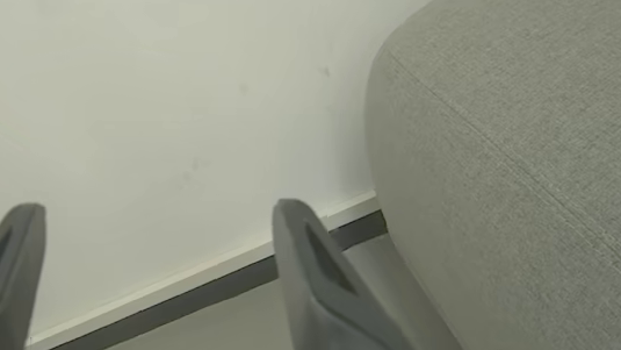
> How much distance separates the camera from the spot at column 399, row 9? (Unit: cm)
62.6
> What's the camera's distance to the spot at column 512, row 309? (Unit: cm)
35.1
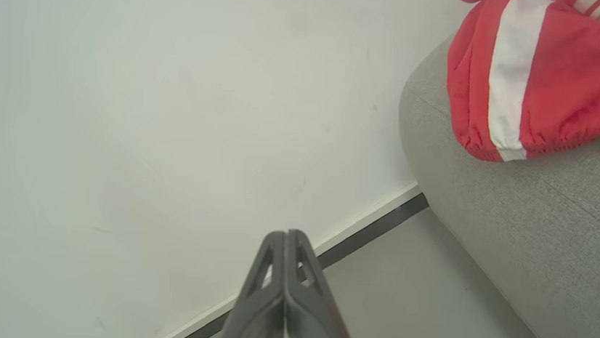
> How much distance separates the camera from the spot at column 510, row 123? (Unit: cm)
25.3
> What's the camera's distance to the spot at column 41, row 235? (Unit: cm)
62.5
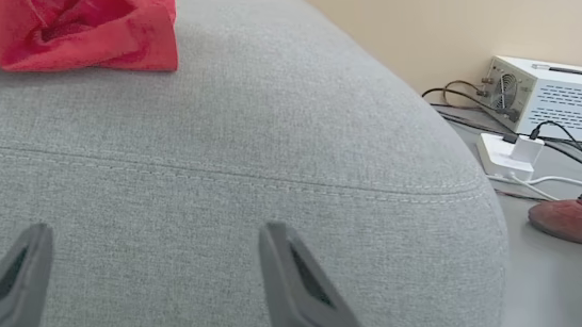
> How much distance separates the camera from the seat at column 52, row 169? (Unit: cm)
24.1
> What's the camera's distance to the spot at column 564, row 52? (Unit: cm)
167.6
